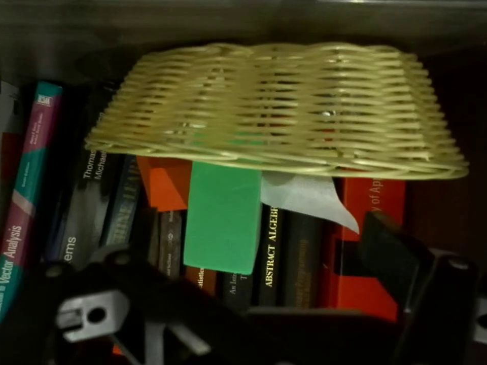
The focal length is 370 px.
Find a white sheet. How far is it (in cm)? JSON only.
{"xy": [308, 197], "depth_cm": 22.2}
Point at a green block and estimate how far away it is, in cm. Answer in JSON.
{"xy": [222, 218], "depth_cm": 19.9}
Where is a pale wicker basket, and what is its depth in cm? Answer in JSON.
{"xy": [273, 108], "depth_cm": 17.9}
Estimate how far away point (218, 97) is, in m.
0.189
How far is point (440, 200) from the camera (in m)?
0.265
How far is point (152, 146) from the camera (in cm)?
18.7
